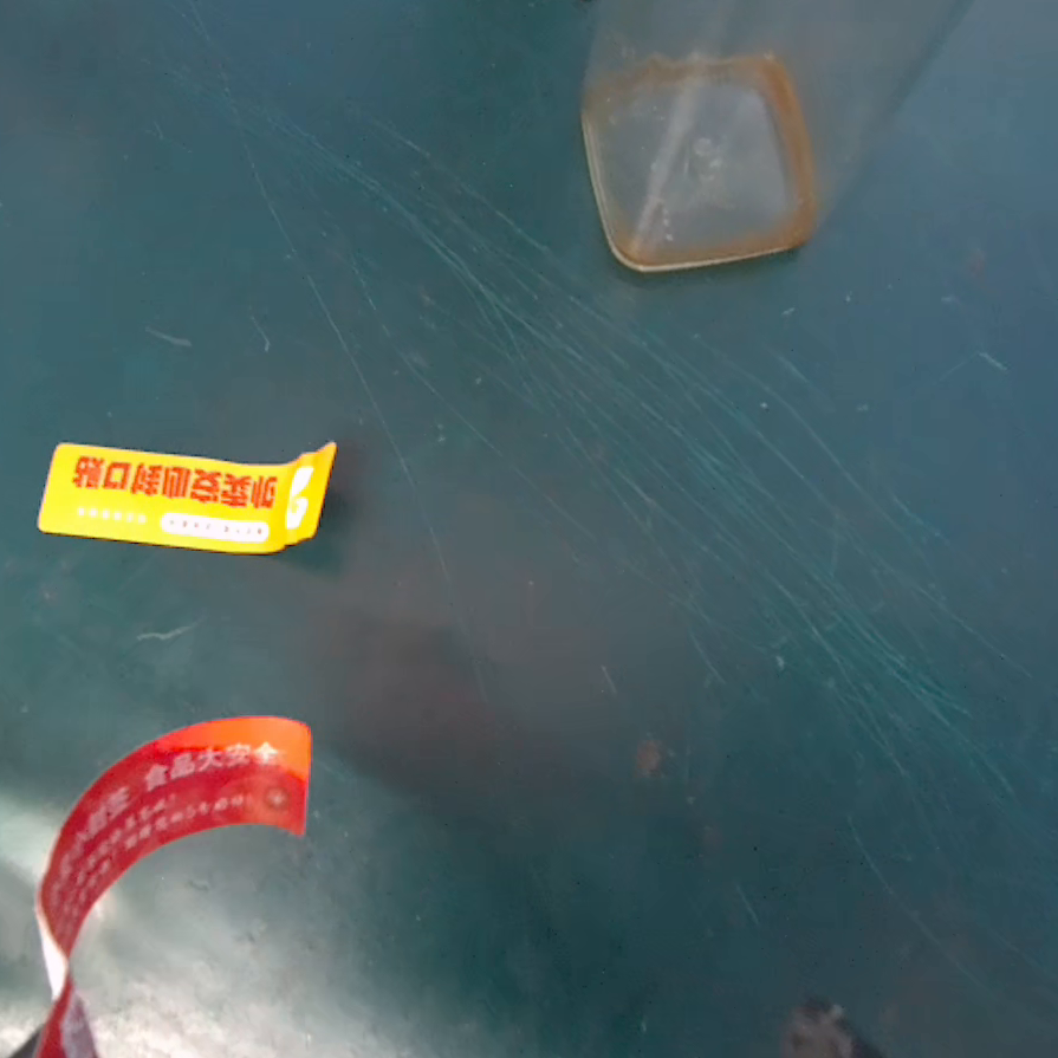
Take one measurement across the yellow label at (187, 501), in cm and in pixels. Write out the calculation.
Real span ≈ 2.1 cm
Endpoints: (187, 547), (188, 456)
Apparent span = √((188 - 187)² + (547 - 456)²) = 91 px
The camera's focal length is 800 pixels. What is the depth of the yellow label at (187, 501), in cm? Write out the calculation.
Depth = focal length · real span / apparent span = 800 · 2.1 / 91 = 18.5 cm
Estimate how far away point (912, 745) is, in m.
0.18
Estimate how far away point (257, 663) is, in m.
0.19
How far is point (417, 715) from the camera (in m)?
0.18
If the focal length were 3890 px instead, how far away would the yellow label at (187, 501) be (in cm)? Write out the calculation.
Depth = focal length · real span / apparent span = 3890 · 2.1 / 91 = 89.8 cm
